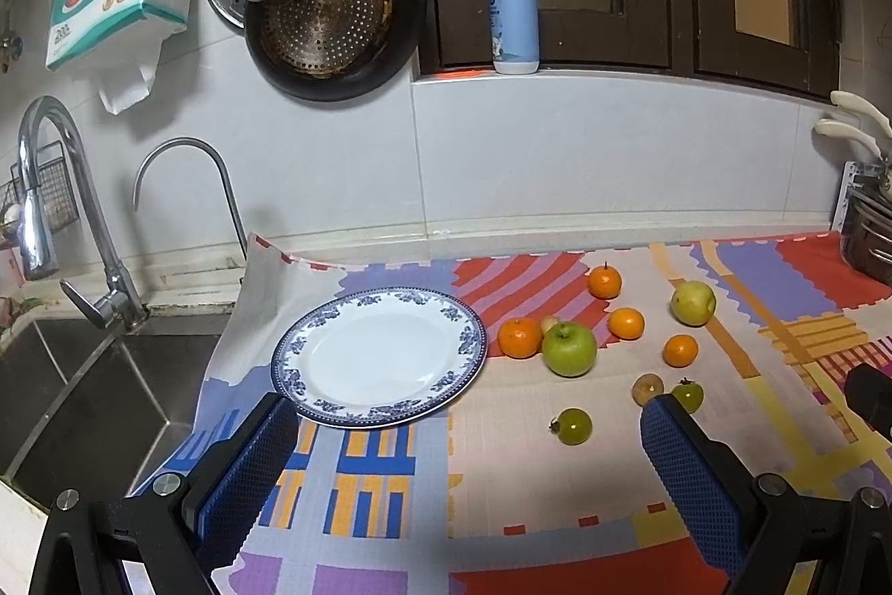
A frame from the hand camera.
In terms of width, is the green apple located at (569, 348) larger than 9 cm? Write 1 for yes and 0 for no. 0
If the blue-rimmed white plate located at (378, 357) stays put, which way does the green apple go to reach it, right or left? left
